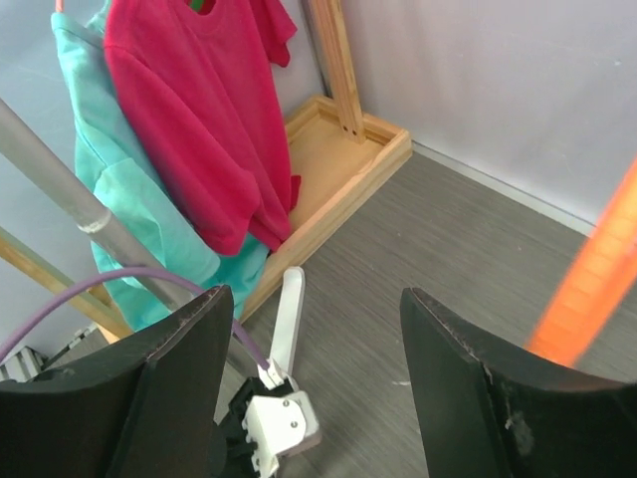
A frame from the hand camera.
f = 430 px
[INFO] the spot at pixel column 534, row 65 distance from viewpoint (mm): 523
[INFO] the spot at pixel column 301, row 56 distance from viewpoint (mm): 787
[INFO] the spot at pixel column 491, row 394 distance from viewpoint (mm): 71
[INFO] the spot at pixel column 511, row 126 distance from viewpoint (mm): 612
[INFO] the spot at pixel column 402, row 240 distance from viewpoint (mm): 665
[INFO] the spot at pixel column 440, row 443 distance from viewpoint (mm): 100
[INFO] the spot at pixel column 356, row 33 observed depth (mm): 714
